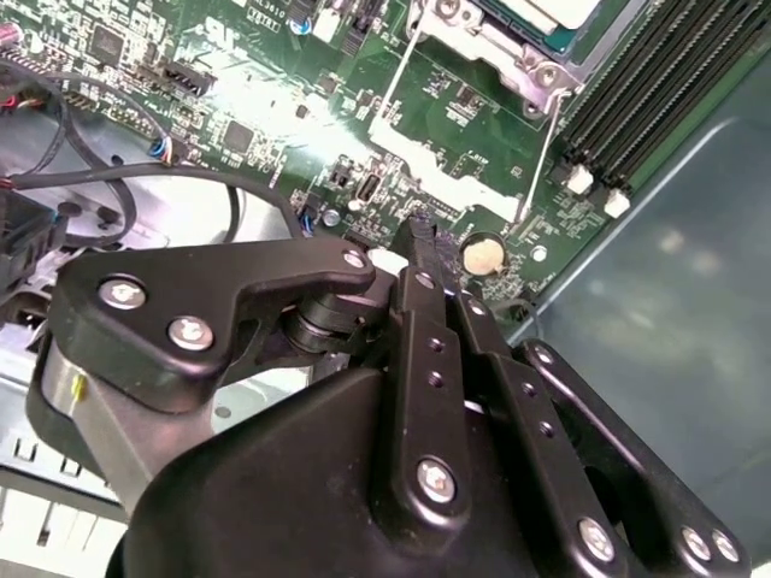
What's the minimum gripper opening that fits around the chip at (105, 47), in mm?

13 mm.

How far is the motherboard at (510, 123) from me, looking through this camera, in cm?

19.8 cm.

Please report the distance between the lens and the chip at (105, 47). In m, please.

0.186 m.

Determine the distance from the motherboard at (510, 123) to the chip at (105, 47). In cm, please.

16.5 cm.

